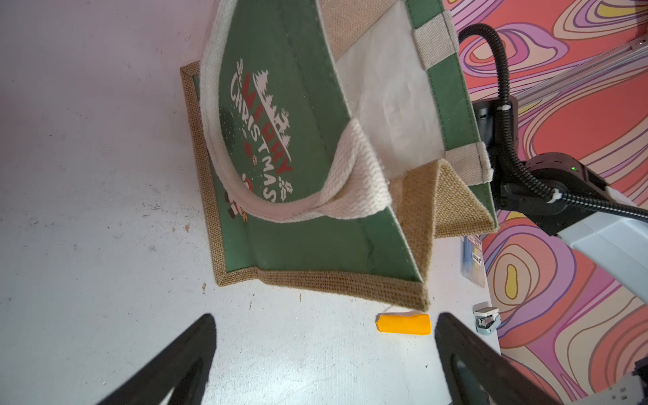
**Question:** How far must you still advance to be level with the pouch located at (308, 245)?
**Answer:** 6 cm.

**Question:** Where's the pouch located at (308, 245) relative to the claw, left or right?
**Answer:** Left.

